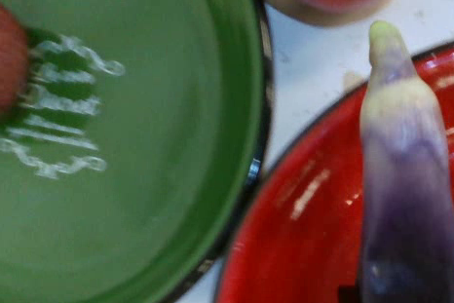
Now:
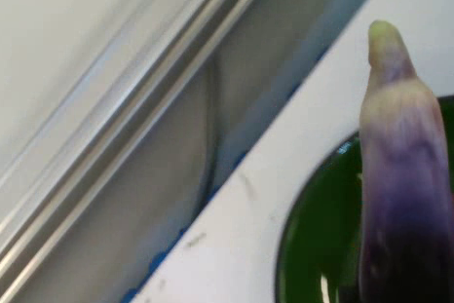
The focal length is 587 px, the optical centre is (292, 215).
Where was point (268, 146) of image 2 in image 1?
out of view
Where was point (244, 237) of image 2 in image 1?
out of view
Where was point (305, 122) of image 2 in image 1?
out of view
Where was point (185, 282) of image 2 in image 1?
out of view
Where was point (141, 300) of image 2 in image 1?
out of view
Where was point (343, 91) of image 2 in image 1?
out of view
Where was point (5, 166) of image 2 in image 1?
out of view
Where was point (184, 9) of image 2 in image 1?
out of view
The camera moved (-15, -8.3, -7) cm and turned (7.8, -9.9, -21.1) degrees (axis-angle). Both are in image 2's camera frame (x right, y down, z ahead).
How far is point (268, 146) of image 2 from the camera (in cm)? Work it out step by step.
In image 1: out of view, so can't triangulate
Depth by eye ≈ 43.1 cm
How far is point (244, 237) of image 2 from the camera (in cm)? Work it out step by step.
In image 1: out of view, so can't triangulate
Depth by eye ≈ 41.7 cm
